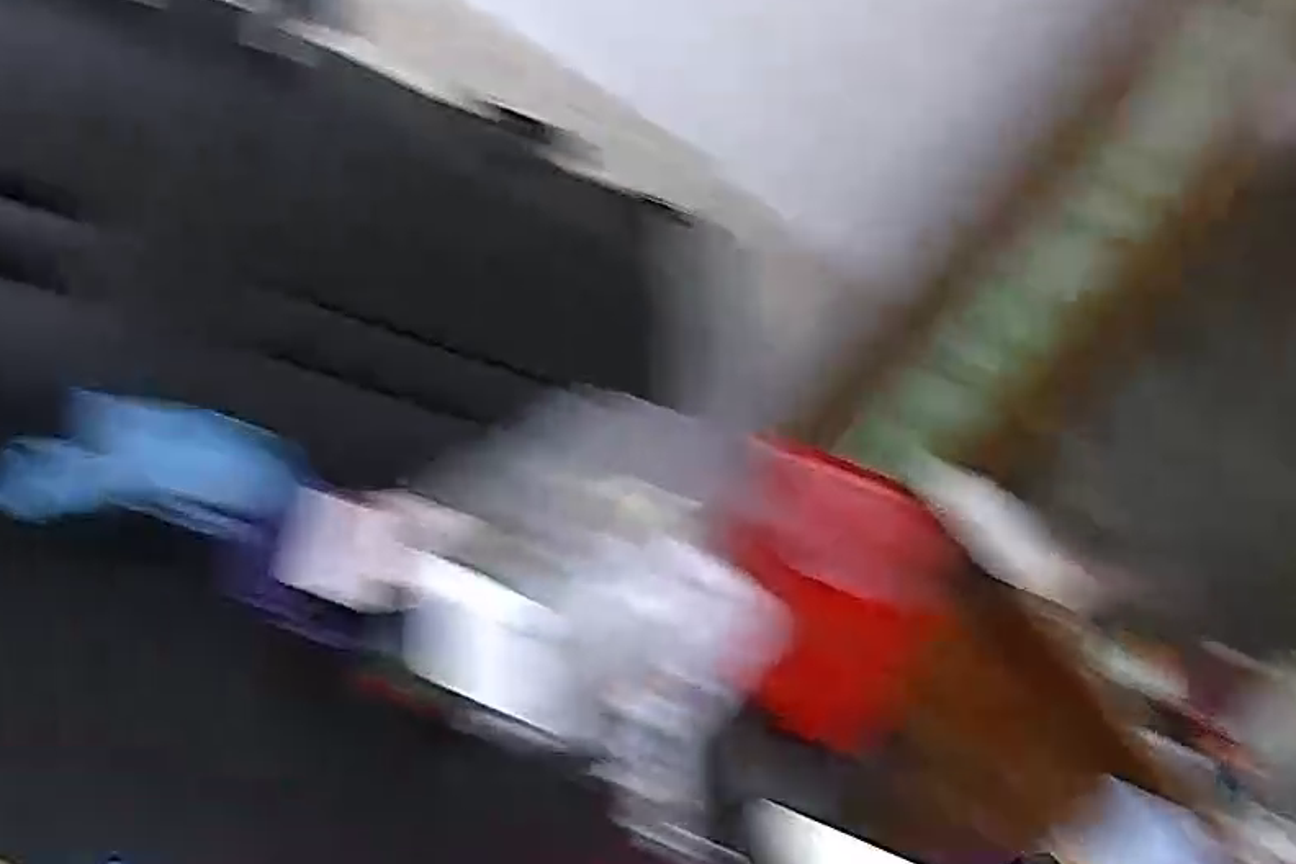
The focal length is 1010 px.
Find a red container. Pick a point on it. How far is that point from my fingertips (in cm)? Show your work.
Where the fingertips would meet: pixel (560, 826), depth ~ 13.1 cm
Red container: pixel (838, 540), depth ~ 121.7 cm
Forward = object depth - fingertip depth = 121.7 - 13.1 = 108.6 cm
Right of the fingertips ~ 34.3 cm
Down from the fingertips ~ -6.5 cm
Total distance = sqrt(forward**2 + right**2 + down**2) = sqrt(108.6**2 + 34.3**2 + (-6.5)**2) = 114.1 cm
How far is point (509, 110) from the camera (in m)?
1.253
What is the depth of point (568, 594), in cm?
98.1
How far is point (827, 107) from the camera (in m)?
1.484
